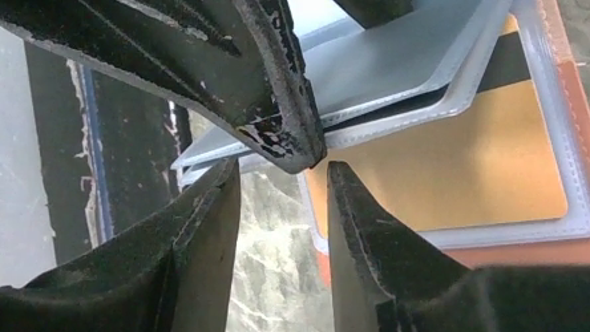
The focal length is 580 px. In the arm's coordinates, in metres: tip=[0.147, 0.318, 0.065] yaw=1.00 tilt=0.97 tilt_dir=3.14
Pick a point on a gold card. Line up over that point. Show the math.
Gold card: at (447, 164)
Going straight down, the gripper lands at: (368, 149)
Offset right in the image ≈ 0.026 m
Offset up in the image ≈ -0.002 m
Image right, in the arm's axes = (cos(yaw), sin(yaw)) = (cos(1.00), sin(1.00)) = (0.540, 0.841)
Image up, in the arm's axes = (-sin(yaw), cos(yaw)) = (-0.841, 0.540)
Move = offset right × image right + offset up × image up = 0.026 × (0.540, 0.841) + (-0.002) × (-0.841, 0.540) = (0.016, 0.021) m
New position = tip + move = (0.147, 0.318) + (0.016, 0.021) = (0.163, 0.339) m
Distance to move = √(0.016² + 0.021²) = 0.026 m
Already lined up (within 0.02 m)? 0.026 ≥ 0.02, so no
